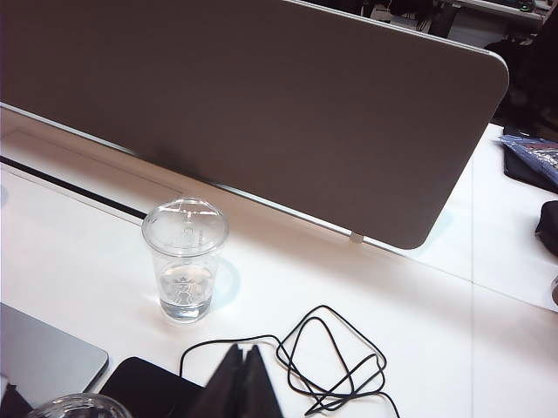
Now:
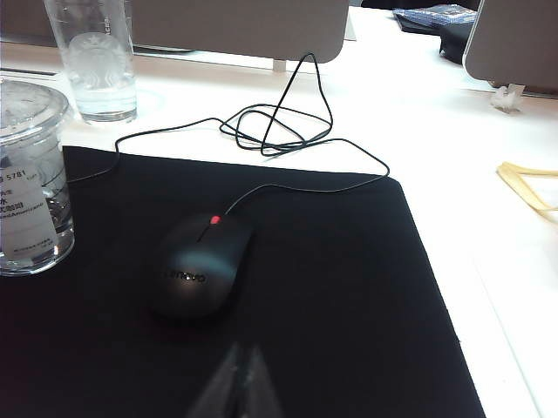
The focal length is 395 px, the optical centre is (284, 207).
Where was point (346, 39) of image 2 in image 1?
hidden
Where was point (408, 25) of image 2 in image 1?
[513, 163]
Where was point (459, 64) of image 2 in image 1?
[553, 257]
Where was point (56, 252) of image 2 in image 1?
out of view
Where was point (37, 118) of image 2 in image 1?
out of view
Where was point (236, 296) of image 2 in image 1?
out of view
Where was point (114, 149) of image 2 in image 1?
[179, 370]
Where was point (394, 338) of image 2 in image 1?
out of view
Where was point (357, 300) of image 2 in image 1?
out of view
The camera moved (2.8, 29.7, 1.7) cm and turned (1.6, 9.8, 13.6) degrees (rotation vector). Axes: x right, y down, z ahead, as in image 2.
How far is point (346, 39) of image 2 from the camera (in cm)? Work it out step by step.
Match in image 1: hidden, so can't triangulate
Depth ~ 89.7 cm
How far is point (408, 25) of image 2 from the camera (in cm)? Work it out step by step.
Match in image 1: (513, 163)
Lens distortion: small
Corrected for the turn = (513, 163) rotated by (-1.6, -9.8, -13.6) degrees = (416, 136)
Disparity in y = 136 - 25 = 111 px
Pixels from centre = 136 - 207 = -71 px
Depth = (focal length * move down - pixels from centre * move ahead) / disparity = (395 * 29.7 - (-71) * 1.7) / 111 = (11731.5 - (-120.7)) / 111 = 11852.2 / 111 = 106.8 cm
